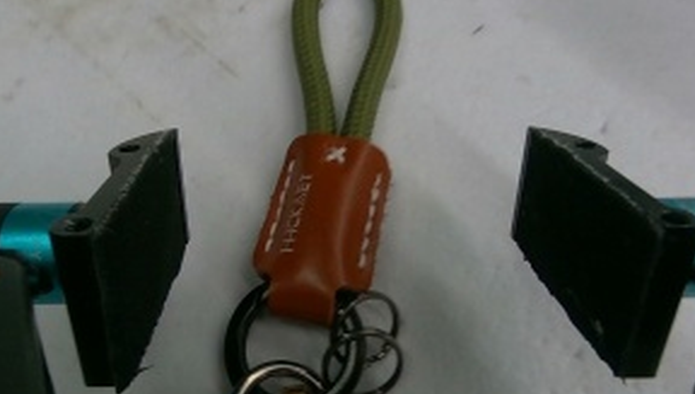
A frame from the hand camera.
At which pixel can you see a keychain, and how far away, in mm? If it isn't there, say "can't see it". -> (324,223), 103 mm
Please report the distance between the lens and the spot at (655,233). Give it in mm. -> 68 mm
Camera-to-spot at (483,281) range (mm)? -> 112 mm
